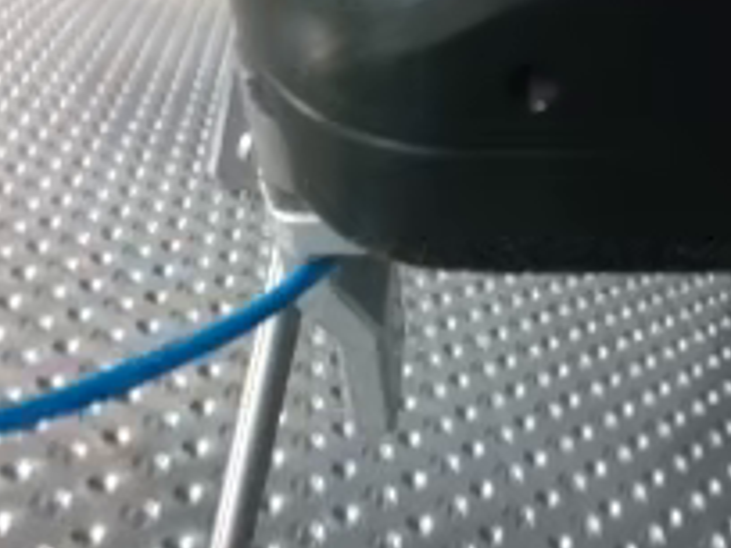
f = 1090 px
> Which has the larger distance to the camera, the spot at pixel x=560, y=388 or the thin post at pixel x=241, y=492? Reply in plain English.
Depth comparison of the spot at pixel x=560, y=388 and the thin post at pixel x=241, y=492: the farther is the spot at pixel x=560, y=388.
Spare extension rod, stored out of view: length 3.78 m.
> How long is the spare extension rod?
3.78 m
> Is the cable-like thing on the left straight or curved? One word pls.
Curved
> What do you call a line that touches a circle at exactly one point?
It's called a tangent.
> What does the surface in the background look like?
It's a grey, metallic-looking surface covered in a regular pattern of small dimples or holes.
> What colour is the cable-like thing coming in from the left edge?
Bright blue
